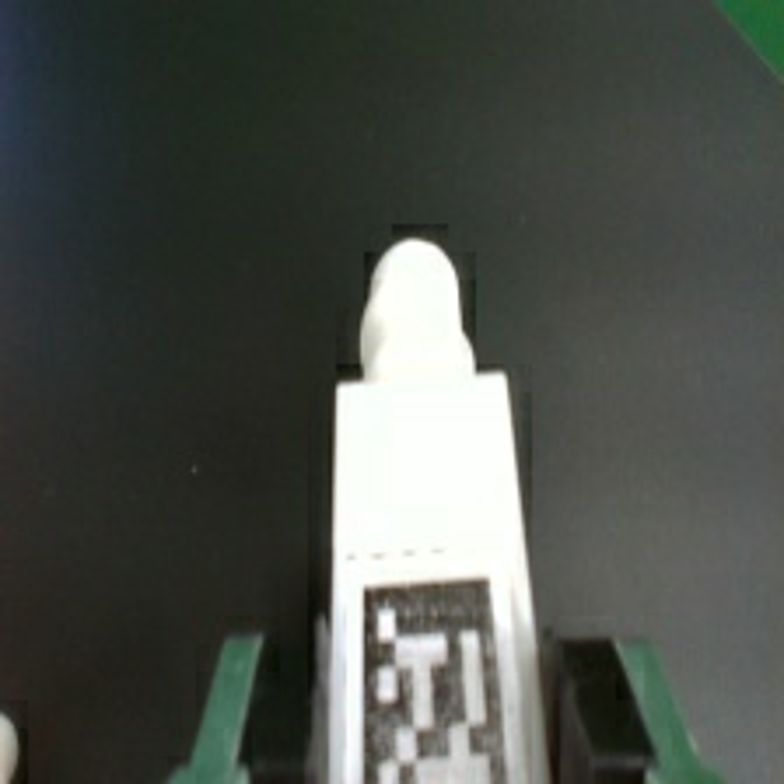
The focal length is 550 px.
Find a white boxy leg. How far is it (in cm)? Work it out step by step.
Location: (428, 526)
Opposite edges: (334, 510), (519, 510)
Span in the image = 519 − 334 = 185 px
Physical span ≈ 2.5 cm
Depth = focal length × physical span ÷ span in the image = 550 × 2.5 ÷ 185 = 7.4 cm
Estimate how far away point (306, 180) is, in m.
0.162
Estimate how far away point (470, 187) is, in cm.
16.0
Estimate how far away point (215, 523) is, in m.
0.122
